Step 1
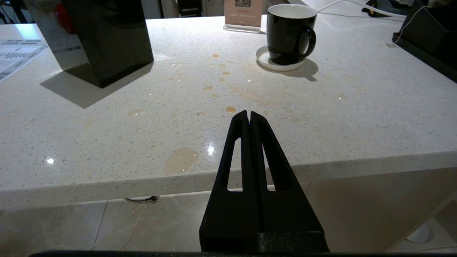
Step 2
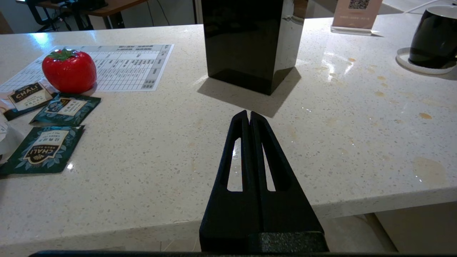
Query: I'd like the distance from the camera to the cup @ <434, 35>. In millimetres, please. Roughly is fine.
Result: 439 mm
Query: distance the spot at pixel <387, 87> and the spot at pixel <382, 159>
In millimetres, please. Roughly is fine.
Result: 195 mm
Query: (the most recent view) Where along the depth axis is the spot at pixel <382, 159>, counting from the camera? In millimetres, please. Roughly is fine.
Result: 301 mm
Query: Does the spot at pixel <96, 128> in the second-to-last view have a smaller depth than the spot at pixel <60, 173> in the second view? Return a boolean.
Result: false
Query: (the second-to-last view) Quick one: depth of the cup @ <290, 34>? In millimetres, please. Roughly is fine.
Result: 430 mm
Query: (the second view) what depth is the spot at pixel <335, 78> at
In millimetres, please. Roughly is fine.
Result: 451 mm
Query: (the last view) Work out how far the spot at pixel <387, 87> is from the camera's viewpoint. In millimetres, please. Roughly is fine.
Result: 425 mm
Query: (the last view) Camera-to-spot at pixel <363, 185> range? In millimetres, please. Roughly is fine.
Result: 273 mm
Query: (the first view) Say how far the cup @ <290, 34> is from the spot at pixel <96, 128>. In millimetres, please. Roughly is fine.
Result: 368 mm
